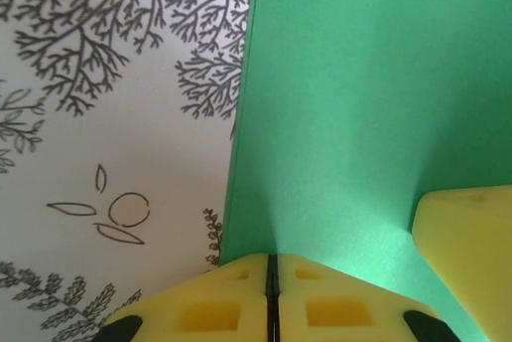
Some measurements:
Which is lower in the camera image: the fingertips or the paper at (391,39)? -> the fingertips
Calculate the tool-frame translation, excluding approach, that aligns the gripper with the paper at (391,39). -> 26 millimetres to the right; 52 millimetres up
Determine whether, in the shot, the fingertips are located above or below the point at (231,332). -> above
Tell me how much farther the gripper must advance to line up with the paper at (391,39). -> 16 millimetres
